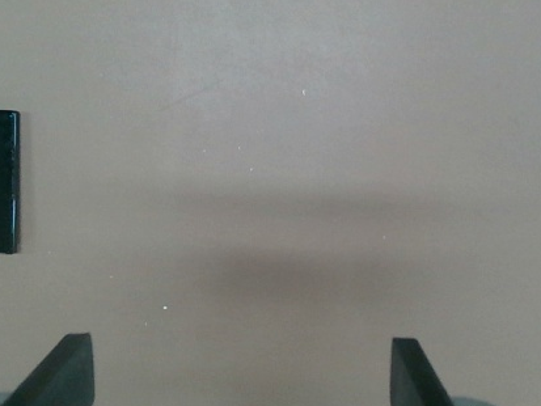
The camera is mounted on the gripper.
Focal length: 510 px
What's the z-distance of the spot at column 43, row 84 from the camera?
~21 in
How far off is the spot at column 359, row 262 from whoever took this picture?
~22 in
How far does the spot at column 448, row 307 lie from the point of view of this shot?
~23 in
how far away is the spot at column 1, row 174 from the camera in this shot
~22 in
